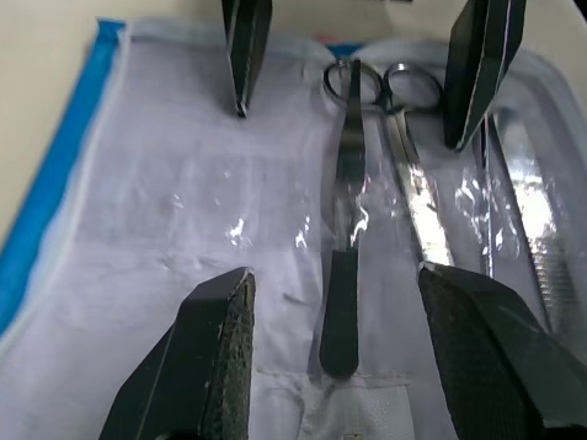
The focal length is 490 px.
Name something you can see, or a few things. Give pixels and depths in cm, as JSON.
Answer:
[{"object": "dark-tipped forceps", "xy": [343, 257], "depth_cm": 13.4}]

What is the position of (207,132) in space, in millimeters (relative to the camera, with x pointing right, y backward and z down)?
(-28, -160, -29)

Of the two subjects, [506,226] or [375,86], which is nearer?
[506,226]

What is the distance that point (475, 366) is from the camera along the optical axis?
0.235ft

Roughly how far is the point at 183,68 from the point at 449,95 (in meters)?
0.096

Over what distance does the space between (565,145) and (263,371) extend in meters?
0.129

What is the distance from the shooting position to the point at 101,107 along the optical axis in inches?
6.41

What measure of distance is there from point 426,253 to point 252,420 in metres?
0.065

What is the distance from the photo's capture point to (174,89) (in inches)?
6.75

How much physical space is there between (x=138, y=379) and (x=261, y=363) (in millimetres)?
55

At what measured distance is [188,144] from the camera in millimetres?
156

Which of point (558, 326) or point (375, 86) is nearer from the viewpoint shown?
point (558, 326)

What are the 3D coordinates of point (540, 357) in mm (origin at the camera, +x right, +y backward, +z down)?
(32, -63, 18)

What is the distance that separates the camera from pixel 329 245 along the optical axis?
13.6cm

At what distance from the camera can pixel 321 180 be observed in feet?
0.495

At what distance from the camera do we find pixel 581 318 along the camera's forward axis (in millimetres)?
127

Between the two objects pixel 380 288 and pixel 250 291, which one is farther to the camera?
pixel 380 288

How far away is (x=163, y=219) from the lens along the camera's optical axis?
138 mm
